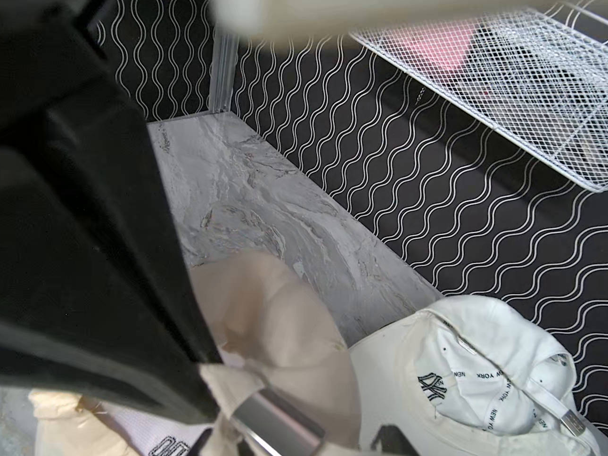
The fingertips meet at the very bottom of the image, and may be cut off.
How far laterally do the gripper fingers have to travel to be aligned with the metal buckle? My estimate is 0.7 centimetres to the left.
To point directly at the metal buckle, which way does the arm need to shift in the wrist camera view, upward or downward? Direction: up.
